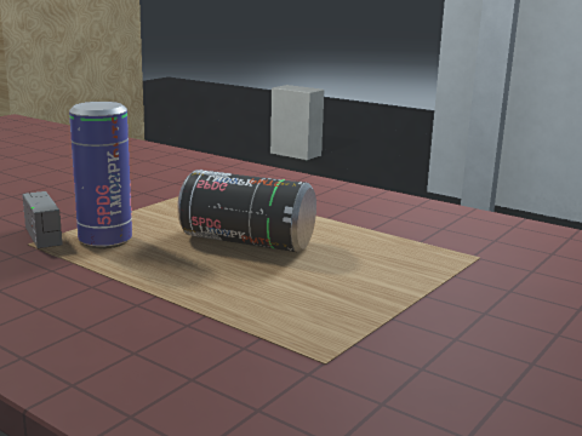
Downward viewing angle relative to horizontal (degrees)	19
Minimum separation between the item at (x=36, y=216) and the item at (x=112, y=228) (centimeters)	1.5
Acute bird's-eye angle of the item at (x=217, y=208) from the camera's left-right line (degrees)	19
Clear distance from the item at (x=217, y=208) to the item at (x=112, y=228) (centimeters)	4.6
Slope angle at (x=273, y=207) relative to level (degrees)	61
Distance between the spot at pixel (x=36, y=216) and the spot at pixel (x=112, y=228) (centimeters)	7.2
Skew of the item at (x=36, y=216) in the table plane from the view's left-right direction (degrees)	61
